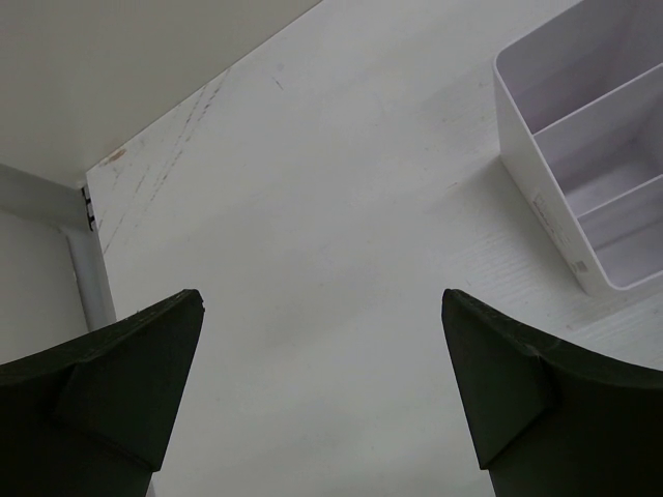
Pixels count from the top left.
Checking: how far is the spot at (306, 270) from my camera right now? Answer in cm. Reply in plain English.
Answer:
Seen from the camera, the spot at (306, 270) lies at a depth of 39.3 cm.
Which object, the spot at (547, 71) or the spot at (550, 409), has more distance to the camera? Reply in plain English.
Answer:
Of the spot at (547, 71) and the spot at (550, 409), the one with the larger depth is the spot at (547, 71).
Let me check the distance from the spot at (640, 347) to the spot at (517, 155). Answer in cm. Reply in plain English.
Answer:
The 3D distance between the spot at (640, 347) and the spot at (517, 155) comes to 16.3 cm.
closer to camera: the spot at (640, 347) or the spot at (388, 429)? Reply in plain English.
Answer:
In the comparison between the spot at (640, 347) and the spot at (388, 429), the closer to the camera is the spot at (640, 347).
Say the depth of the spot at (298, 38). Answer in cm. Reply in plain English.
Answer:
The distance from the camera to the spot at (298, 38) is 45.2 cm.
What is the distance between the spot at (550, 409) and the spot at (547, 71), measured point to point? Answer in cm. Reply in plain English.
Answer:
The distance separating the spot at (550, 409) and the spot at (547, 71) is roughly 25.6 cm.
